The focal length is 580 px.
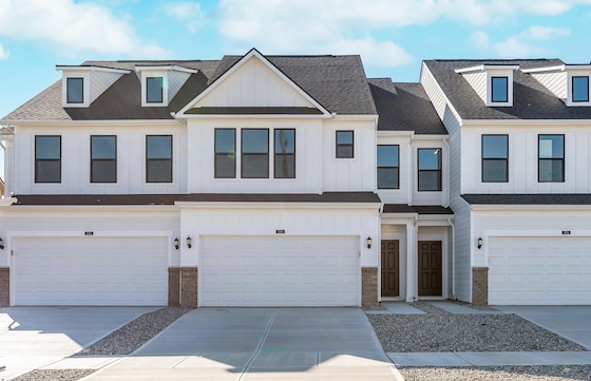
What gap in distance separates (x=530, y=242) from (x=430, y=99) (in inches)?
298

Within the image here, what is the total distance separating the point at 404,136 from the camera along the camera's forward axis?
827 inches

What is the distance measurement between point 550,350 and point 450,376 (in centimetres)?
355

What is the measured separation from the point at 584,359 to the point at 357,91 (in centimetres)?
1218

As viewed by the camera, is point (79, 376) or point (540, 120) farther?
point (540, 120)

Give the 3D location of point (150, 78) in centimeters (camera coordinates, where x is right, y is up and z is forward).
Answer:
(-522, 403, 2115)

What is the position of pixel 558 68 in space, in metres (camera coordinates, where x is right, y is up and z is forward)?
(9.50, 4.42, 20.91)

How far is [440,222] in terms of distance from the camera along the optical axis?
2093 cm

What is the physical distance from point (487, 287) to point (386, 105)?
26.9ft

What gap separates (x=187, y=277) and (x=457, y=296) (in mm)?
9361

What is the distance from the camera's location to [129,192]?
19.9 m

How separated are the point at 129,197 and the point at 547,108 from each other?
1468cm

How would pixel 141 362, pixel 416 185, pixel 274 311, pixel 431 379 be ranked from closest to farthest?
pixel 431 379 < pixel 141 362 < pixel 274 311 < pixel 416 185

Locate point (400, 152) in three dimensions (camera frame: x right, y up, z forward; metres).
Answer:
(3.81, 1.38, 21.09)

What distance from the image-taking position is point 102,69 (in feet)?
71.2

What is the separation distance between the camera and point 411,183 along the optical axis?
21.3 meters

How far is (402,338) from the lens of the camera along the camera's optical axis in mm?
13122

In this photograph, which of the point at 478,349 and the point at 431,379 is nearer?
the point at 431,379

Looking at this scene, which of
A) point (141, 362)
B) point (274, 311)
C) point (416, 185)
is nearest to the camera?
point (141, 362)

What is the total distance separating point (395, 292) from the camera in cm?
2103

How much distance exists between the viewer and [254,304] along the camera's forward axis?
18.3 m

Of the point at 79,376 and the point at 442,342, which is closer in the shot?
the point at 79,376

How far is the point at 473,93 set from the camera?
70.7ft
